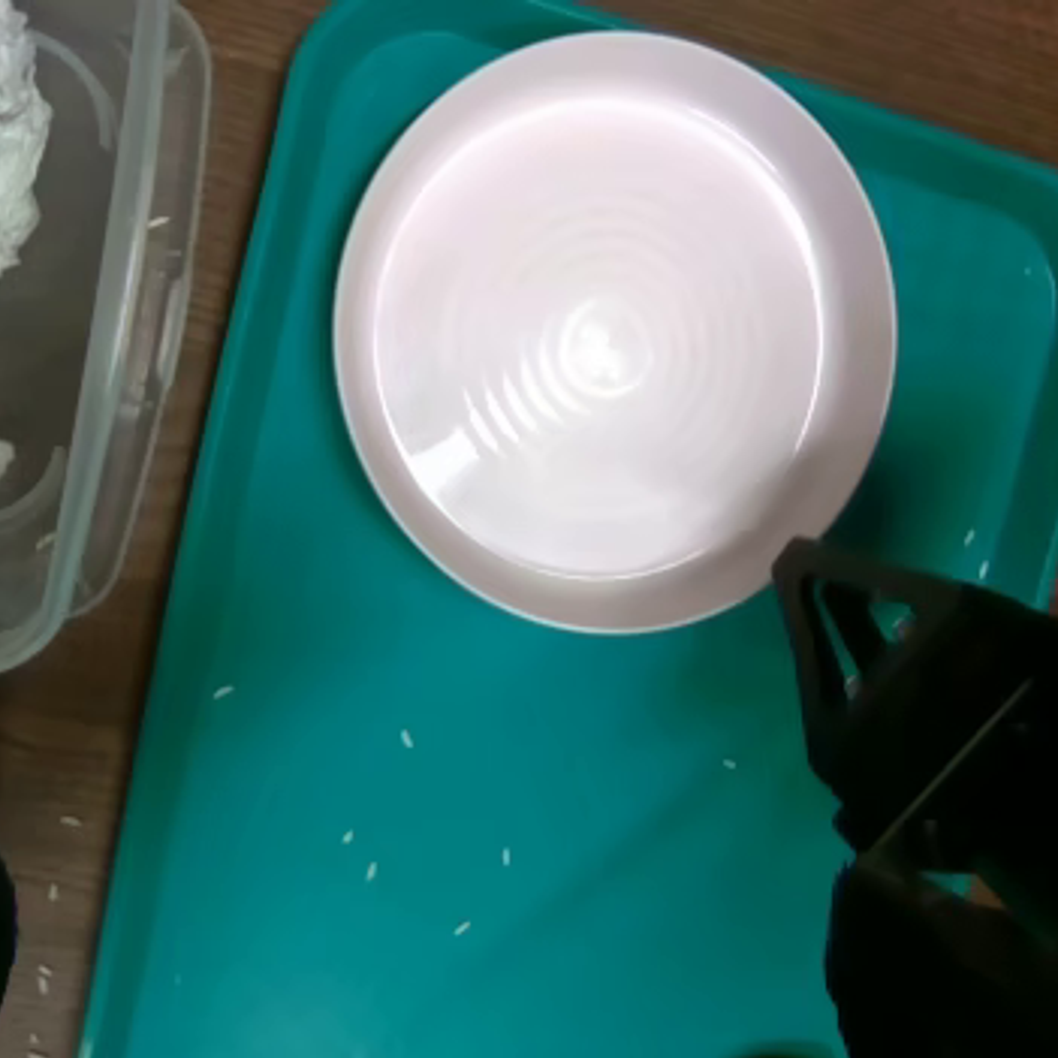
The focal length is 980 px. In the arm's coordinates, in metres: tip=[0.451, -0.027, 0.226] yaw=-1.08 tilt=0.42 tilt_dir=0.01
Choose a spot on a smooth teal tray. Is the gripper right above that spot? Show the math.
Smooth teal tray: at (290, 969)
Spot straight below the gripper: (281, 587)
Offset right in the picture ≈ 0.002 m
Offset up in the picture ≈ -0.130 m
Picture right, in the arm's axes = (cos(yaw), sin(yaw)) = (cos(-1.08), sin(-1.08)) = (0.471, -0.882)
Picture up, in the arm's axes = (-sin(yaw), cos(yaw)) = (0.882, 0.471)
Move = offset right * picture right + offset up * picture up = 0.002 * (0.471, -0.882) + (-0.130) * (0.882, 0.471) = (-0.114, -0.063) m
Goal = tip + move = (0.451, -0.027) + (-0.114, -0.063) = (0.337, -0.090) m
Distance to move = sqrt((-0.114)^2 + (-0.063)^2) = 0.130 m
Lined up (within 0.02 m)? 0.130 >= 0.02, so no
